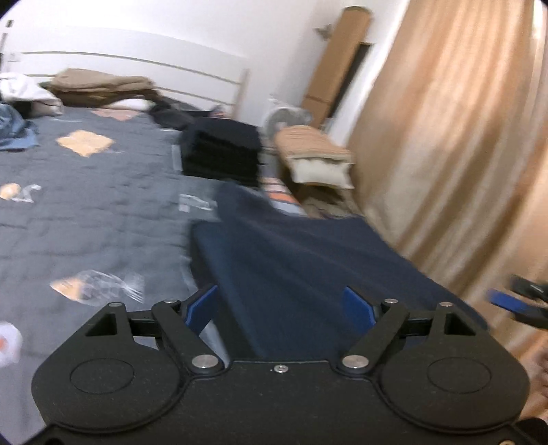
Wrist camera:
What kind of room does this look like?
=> It looks like a bedroom.
Quick one: depth of the spot at pixel (446, 273) (mm)? Just the number.
=> 869
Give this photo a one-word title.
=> Laundry
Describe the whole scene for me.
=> A black gripper reaches in from the bottom of the view, with dark fabric stretched out in front of it. Behind it is a bed with a grey patterned quilted cover, with folded clothes and fabric piled toward its far end. Beige curtains hang on the right, and a pale wall is in the background.
For this image, determine the depth of the spot at pixel (479, 359). In mm, please. Just the number.
=> 49
